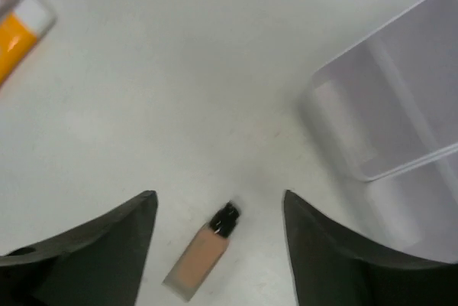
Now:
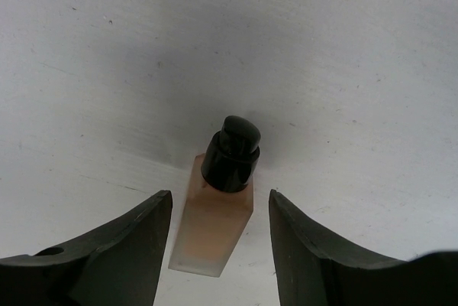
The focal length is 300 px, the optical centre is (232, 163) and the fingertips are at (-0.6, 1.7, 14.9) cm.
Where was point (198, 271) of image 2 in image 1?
[176, 293]
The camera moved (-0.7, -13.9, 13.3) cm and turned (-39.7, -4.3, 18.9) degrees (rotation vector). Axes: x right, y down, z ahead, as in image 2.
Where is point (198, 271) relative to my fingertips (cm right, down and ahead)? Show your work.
Same point in image 1: (176, 293)
Lens distortion: small
Corrected for the turn = (176, 293) rotated by (39.7, 4.3, -18.9) degrees = (210, 86)
Disparity in y = 86 - 271 = -185 px
Pixels from centre = 86 - 163 = -77 px
Depth = (focal length · move down - pixels from centre · move ahead) / disparity = (300 · (-13.9) - (-77) · 13.3) / (-185) = (-4170 - (-1024.1)) / (-185) = -3145.9 / (-185) = 17.0 cm
Right of the camera = (x - centre x) · depth / focal length = (198 - 232) · 17.0 / 300 = -1.9 cm
Down from the camera = (y - centre y) · depth / focal length = (271 - 163) · 17.0 / 300 = 6.1 cm
Offset = (right, down, depth) - fingertips = (-1.9, 6.1, 17.0) - (-0.6, 1.7, 14.9) = (-1.3, 4.4, 2.1) cm
Between the fingers? no
